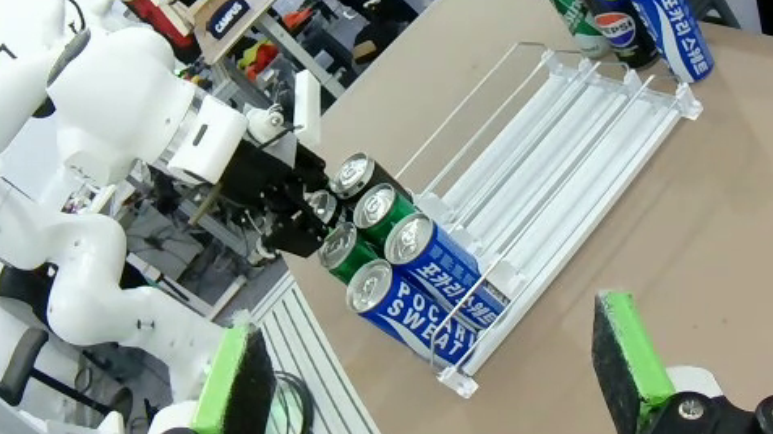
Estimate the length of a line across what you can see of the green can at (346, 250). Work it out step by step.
Physical size ≈ 4.5 cm
Edge pixels: (327, 267), (362, 238)
Size in the image = √((362 - 327)² + (267 - 238)²) = 45 px
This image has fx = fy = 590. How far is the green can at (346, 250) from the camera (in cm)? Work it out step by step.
Depth = focal length × physical size / size in the image = 590 × 4.5 / 45 = 59.0 cm
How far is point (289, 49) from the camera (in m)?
2.483
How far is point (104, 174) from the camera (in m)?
0.476
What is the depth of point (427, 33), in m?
1.102
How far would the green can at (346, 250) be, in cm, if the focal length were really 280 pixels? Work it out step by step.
Depth = focal length × physical size / size in the image = 280 × 4.5 / 45 = 28.0 cm
